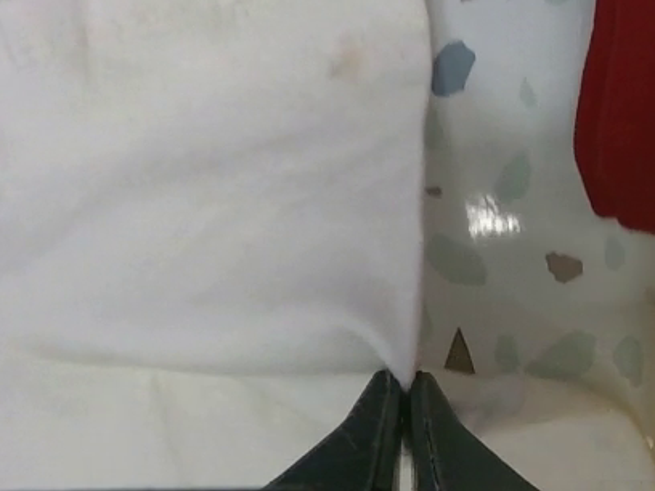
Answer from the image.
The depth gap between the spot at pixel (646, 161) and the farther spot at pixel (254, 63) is 7.2 cm.
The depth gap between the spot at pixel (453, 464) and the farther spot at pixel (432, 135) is 10.2 cm.
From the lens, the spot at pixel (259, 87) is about 18.6 cm away.
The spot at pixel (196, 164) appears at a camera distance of 19.0 cm.
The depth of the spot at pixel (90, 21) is 19.7 cm.
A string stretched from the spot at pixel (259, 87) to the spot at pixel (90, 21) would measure 5.3 cm.
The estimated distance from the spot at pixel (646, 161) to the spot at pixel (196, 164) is 12.3 cm.
